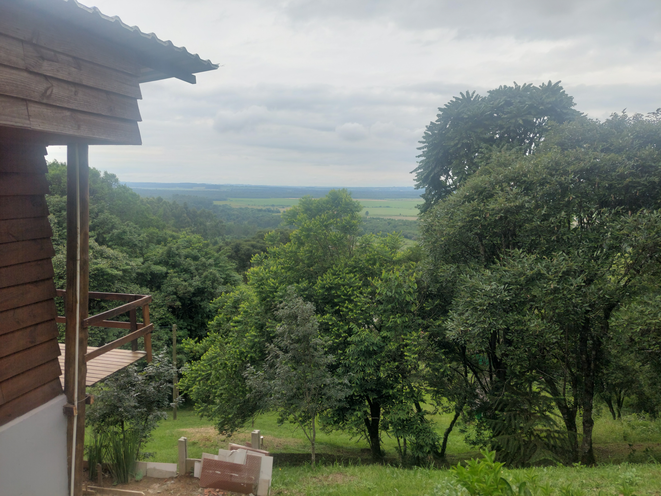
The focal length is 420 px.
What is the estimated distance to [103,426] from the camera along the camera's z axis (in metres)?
8.98

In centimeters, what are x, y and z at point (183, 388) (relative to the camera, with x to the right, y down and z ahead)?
(-728, 696, 2059)

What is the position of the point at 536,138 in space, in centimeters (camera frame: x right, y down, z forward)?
(869, -461, 1748)

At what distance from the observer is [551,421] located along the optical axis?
10.7 m

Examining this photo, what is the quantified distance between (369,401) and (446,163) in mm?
11531

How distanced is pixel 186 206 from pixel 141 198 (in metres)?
9.83

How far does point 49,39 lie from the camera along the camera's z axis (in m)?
3.84

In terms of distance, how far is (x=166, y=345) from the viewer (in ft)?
77.4

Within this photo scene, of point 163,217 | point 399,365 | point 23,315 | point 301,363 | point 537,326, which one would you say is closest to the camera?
point 23,315

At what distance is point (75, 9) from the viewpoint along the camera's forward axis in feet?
12.4

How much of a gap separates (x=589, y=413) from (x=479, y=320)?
4.48 metres

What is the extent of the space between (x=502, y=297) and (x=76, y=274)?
808 centimetres

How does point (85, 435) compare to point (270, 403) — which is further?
point (85, 435)

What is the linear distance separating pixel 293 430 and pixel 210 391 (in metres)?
4.83

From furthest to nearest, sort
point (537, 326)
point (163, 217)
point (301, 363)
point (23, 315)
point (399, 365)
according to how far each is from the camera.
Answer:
point (163, 217) > point (399, 365) > point (301, 363) > point (537, 326) > point (23, 315)

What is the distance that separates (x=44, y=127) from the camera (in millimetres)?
3771

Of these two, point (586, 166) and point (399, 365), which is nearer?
point (586, 166)

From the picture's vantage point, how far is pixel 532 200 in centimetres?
1033

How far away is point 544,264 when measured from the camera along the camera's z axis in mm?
9094

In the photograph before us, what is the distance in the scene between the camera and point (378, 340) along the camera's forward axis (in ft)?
41.5

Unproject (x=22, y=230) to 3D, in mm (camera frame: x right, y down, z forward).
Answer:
(-3551, -197, 4785)

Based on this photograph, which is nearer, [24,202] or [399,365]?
[24,202]

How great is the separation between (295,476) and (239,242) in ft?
139
